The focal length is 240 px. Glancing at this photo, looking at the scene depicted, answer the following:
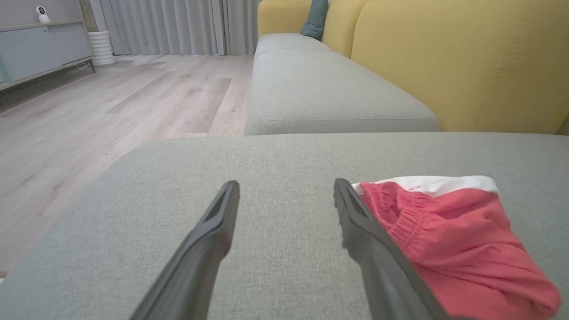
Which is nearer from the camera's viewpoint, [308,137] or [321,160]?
[321,160]

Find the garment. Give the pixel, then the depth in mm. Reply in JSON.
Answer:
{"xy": [457, 243], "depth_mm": 185}

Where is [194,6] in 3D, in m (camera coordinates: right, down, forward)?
(-1.196, -2.039, 3.173)

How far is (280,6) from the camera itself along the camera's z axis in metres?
2.49

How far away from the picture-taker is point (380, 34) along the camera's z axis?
1159 mm

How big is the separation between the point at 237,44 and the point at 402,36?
3.00 meters

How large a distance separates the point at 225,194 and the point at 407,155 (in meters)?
0.37

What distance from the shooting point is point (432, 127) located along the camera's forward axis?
693 mm

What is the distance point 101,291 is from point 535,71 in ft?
2.96

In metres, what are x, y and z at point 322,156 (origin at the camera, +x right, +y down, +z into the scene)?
(0.061, -0.006, 0.390)

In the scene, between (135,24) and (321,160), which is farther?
(135,24)

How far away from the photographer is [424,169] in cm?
35.2

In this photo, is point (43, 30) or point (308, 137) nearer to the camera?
point (308, 137)

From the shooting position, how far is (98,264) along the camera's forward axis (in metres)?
0.23

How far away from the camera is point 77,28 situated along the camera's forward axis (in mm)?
2247

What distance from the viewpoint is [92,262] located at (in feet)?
0.76

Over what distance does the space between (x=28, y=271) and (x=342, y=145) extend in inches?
17.53

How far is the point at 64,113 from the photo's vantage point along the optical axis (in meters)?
1.54
